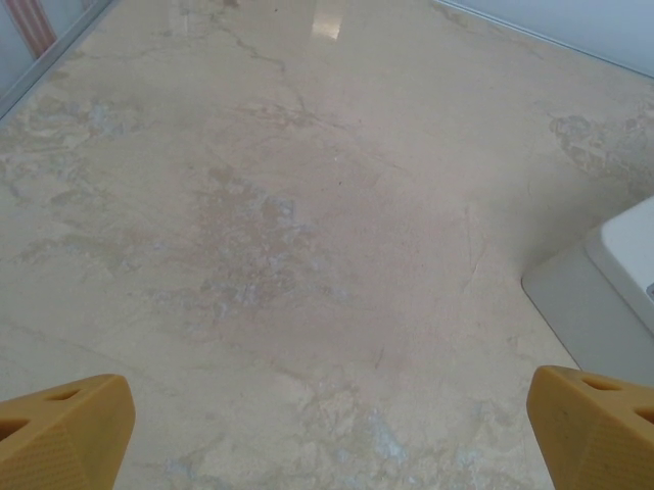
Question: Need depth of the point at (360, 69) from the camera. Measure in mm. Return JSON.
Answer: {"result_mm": 399}

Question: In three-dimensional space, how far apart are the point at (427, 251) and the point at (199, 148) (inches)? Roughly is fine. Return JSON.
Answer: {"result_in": 8}

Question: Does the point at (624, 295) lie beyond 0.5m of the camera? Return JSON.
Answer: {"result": false}

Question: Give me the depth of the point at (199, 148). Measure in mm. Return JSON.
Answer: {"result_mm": 321}

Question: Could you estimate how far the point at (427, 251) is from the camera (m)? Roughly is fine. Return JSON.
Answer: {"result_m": 0.32}

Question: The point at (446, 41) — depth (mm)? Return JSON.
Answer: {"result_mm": 446}

